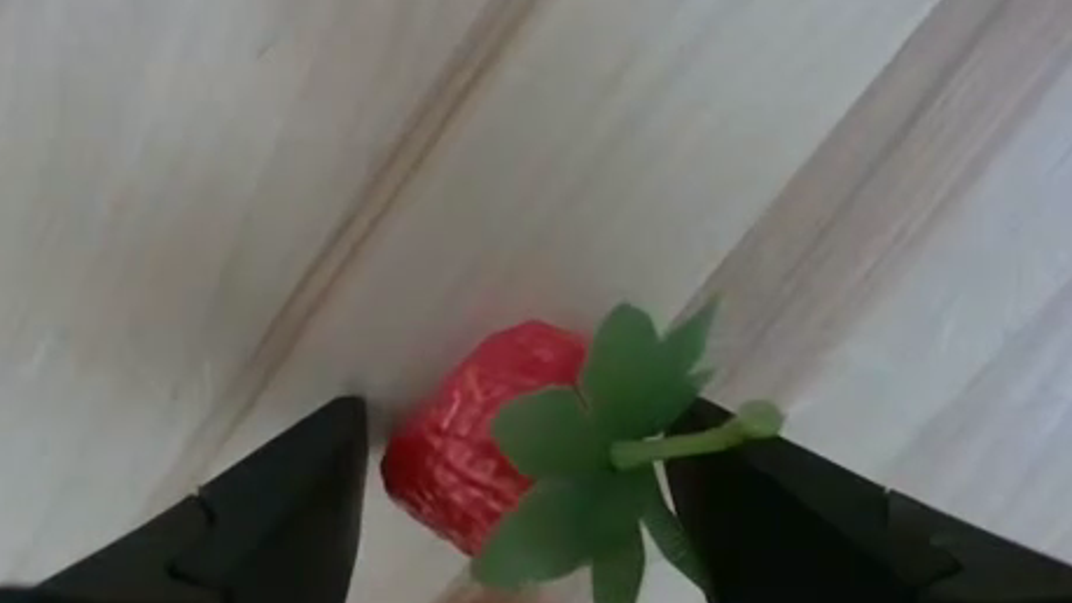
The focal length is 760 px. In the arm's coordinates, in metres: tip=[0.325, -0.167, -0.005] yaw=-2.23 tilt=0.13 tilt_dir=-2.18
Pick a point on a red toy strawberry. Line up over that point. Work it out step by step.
Red toy strawberry: at (479, 435)
Going straight down, the gripper lands at: (519, 435)
Error right in the picture ≈ -0.007 m
Error up in the picture ≈ 0.006 m
Picture right, in the arm's axes = (cos(yaw), sin(yaw)) = (cos(-2.23), sin(-2.23)) = (-0.612, -0.790)
Picture up, in the arm's axes = (-sin(yaw), cos(yaw)) = (0.790, -0.612)
Move = error right * picture right + error up * picture up = -0.007 * (-0.612, -0.790) + 0.006 * (0.790, -0.612) = (0.009, 0.002) m
Target = tip + move = (0.325, -0.167) + (0.009, 0.002) = (0.334, -0.165) m
Length of the move = sqrt(0.009^2 + 0.002^2) = 0.009 m
Lined up already (within 0.02 m)? 0.009 < 0.02, so yes
